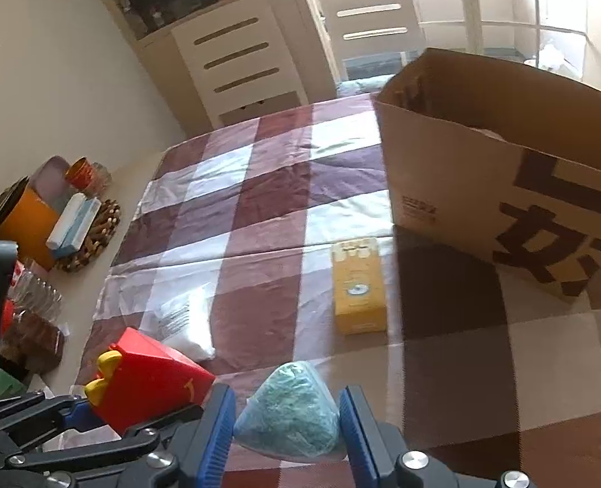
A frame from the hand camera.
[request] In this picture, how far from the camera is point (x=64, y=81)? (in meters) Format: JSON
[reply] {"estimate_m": 0.791}
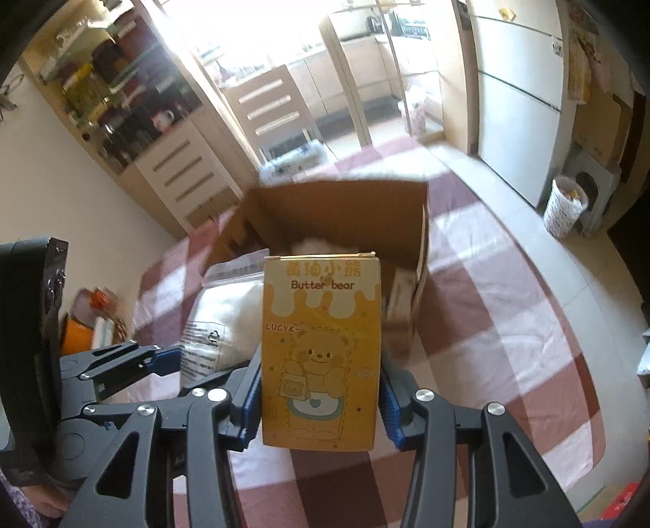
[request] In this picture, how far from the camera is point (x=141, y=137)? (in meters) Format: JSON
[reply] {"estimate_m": 0.845}
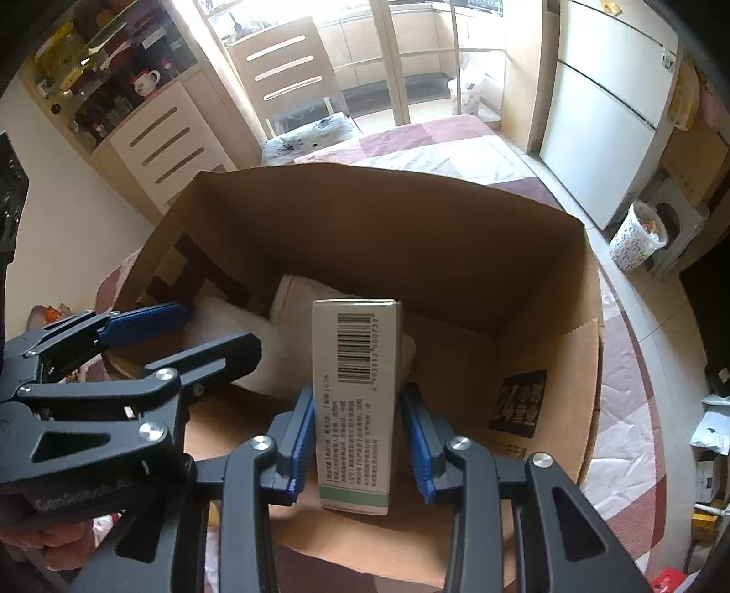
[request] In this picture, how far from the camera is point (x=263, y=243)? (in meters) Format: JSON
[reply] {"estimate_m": 0.212}
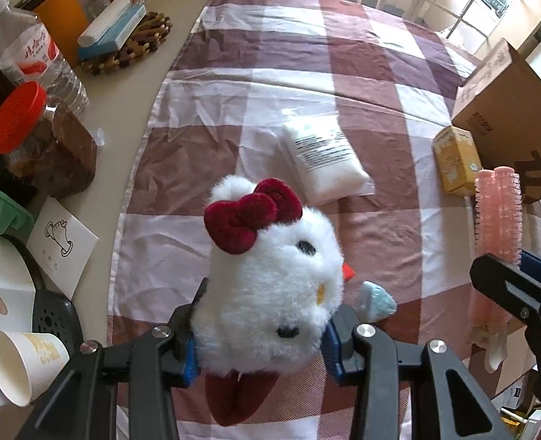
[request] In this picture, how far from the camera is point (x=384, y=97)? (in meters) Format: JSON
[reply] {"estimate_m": 0.303}
